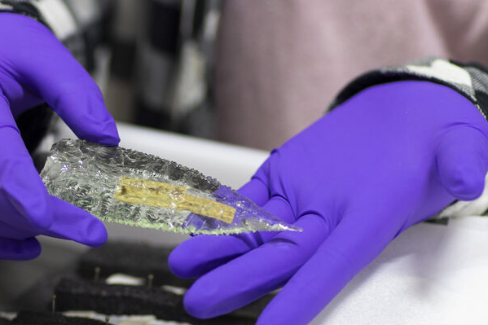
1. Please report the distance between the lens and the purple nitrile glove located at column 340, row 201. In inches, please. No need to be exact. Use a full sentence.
The range from the camera to the purple nitrile glove located at column 340, row 201 is 16 inches.
